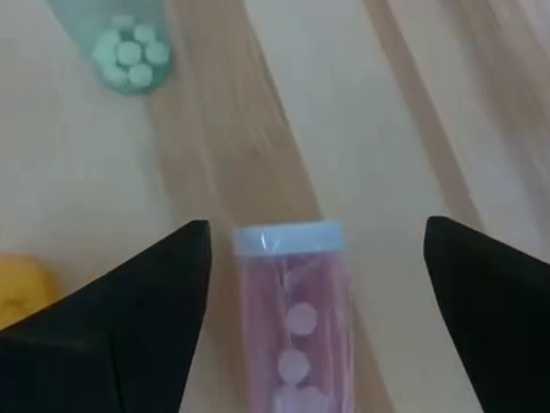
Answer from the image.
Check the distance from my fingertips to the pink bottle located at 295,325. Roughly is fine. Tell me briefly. Approximately 0.03 meters.
